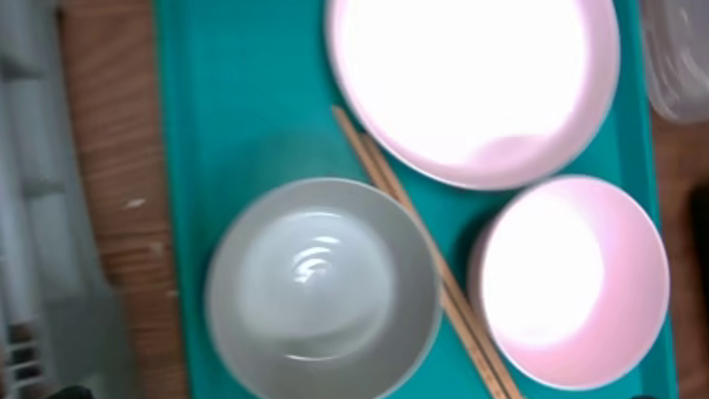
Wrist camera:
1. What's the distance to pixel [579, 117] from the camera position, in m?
0.346
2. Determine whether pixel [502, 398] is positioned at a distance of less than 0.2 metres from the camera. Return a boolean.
False
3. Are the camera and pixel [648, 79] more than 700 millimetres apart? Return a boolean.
False
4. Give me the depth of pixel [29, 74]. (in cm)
23.4
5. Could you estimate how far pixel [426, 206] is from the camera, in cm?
33.6
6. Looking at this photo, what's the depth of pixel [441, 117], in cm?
33.7
